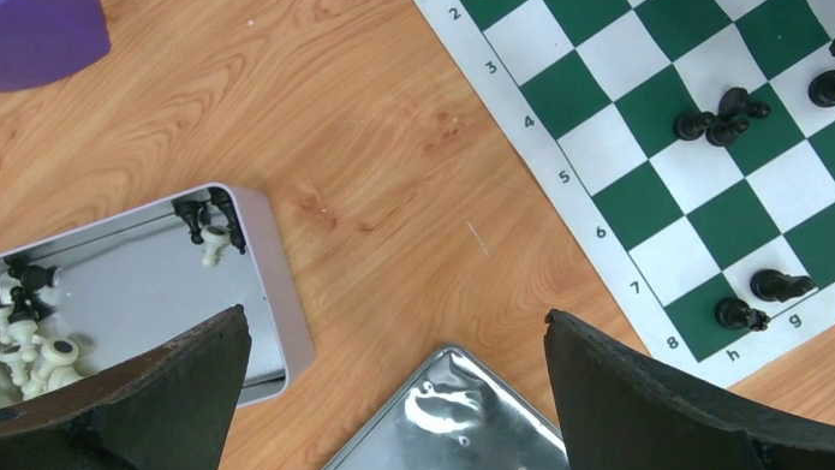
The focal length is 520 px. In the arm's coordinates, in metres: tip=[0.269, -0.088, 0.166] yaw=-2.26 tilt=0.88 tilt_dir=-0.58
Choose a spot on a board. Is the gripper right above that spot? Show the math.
Board: pixel (602, 49)
Where the gripper would land: (433, 285)
Error right in the image ≈ 0.092 m
Error up in the image ≈ 0.132 m
Image right, in the arm's axes = (cos(yaw), sin(yaw)) = (cos(-2.26), sin(-2.26)) = (-0.636, -0.772)
Image up, in the arm's axes = (-sin(yaw), cos(yaw)) = (0.772, -0.636)
Move = error right · image right + error up · image up = 0.092 · (-0.636, -0.772) + 0.132 · (0.772, -0.636) = (0.043, -0.155) m
Target = tip + move = (0.269, -0.088) + (0.043, -0.155) = (0.312, -0.243) m
Distance to move = √(0.043² + (-0.155)²) = 0.161 m
Lined up (within 0.02 m)? 0.161 ≥ 0.02, so no
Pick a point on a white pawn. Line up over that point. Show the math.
White pawn: pixel (213, 233)
Where the gripper would land: (433, 285)
Error right in the image ≈ -0.125 m
Error up in the image ≈ 0.029 m
Image right, in the arm's axes = (cos(yaw), sin(yaw)) = (cos(-2.26), sin(-2.26)) = (-0.636, -0.772)
Image up, in the arm's axes = (-sin(yaw), cos(yaw)) = (0.772, -0.636)
Move = error right · image right + error up · image up = -0.125 · (-0.636, -0.772) + 0.029 · (0.772, -0.636) = (0.102, 0.078) m
Target = tip + move = (0.269, -0.088) + (0.102, 0.078) = (0.371, -0.010) m
Distance to move = √(0.102² + 0.078²) = 0.128 m
Lined up already (within 0.02 m)? 0.128 ≥ 0.02, so no
